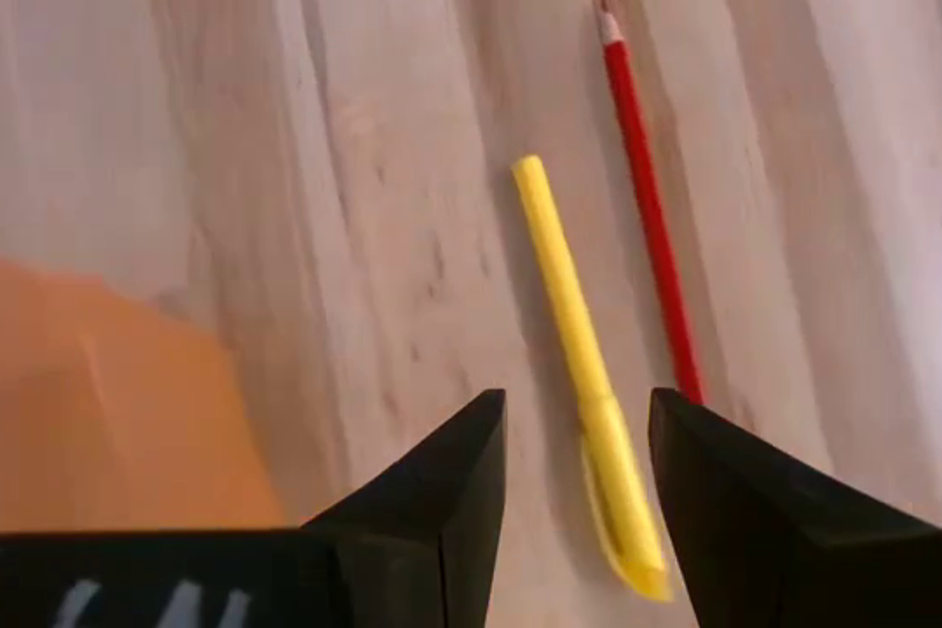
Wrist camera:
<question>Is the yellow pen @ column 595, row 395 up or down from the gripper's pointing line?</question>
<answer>down</answer>
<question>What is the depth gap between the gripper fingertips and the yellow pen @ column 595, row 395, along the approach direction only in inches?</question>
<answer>2 inches</answer>
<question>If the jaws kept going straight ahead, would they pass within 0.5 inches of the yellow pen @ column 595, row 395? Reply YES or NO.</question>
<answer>NO</answer>
